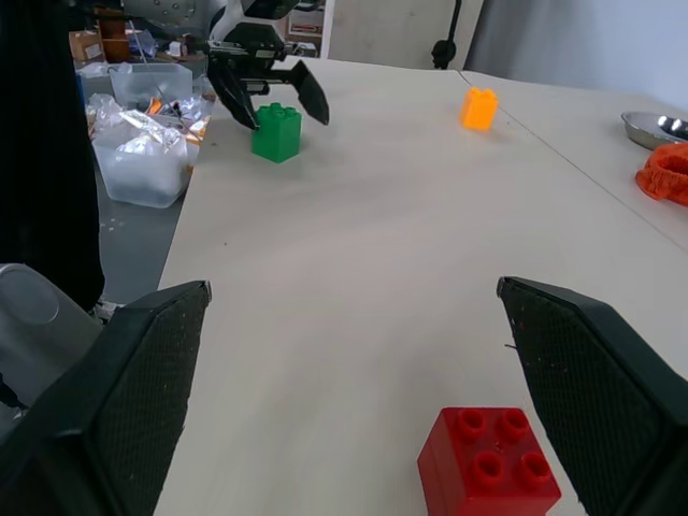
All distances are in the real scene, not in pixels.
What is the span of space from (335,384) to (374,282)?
82 millimetres

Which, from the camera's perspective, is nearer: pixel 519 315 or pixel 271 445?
pixel 519 315

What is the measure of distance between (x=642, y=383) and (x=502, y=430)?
0.315 feet

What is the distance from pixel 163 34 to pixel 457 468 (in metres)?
0.444

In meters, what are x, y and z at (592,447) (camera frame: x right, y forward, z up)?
(0.041, 0.069, -0.031)

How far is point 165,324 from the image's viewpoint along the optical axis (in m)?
0.076

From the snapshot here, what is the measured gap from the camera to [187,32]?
1.320ft

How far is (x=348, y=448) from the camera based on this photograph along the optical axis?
17.6 cm

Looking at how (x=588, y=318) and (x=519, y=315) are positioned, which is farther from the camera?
(x=519, y=315)

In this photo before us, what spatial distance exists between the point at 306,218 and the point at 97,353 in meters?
0.256

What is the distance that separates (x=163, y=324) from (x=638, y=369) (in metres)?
0.077

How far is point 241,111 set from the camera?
0.373m

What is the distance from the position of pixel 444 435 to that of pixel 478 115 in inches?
18.26

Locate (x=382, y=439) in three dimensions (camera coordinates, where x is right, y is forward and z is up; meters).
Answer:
(0.018, 0.181, -0.078)

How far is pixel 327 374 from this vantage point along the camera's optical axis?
205mm

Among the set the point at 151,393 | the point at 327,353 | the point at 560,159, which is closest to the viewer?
the point at 151,393

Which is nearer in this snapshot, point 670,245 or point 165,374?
point 165,374

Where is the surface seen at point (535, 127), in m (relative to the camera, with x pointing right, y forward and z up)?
(0.264, 0.570, 0.172)

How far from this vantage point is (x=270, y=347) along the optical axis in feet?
0.702

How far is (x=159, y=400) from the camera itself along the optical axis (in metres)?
0.071

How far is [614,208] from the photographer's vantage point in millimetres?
401

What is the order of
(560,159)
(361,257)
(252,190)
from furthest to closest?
(560,159)
(252,190)
(361,257)

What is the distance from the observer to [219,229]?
29.3cm
